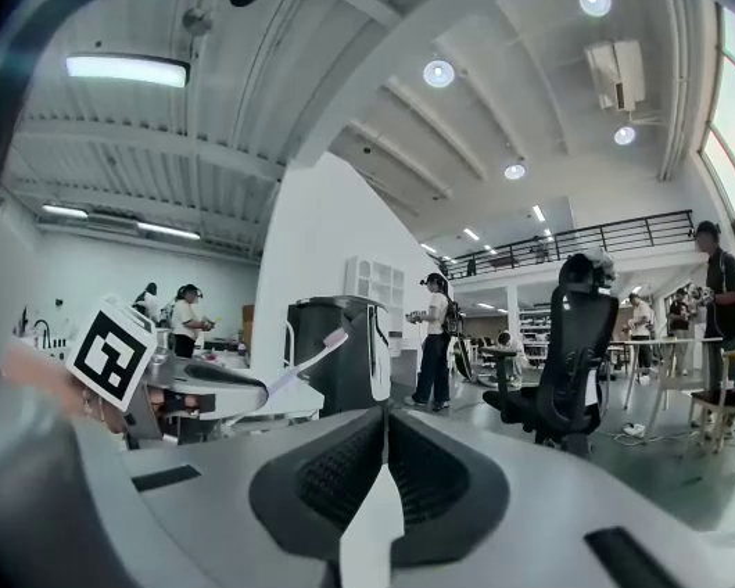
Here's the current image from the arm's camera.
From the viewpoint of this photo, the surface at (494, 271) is 572 cm away.
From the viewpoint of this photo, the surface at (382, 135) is 486 cm away.
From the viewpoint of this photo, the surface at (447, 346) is 211 cm away.
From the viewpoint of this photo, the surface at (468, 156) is 503 cm away.
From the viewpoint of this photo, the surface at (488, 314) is 668 cm away.
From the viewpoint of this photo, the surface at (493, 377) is 315 cm away.
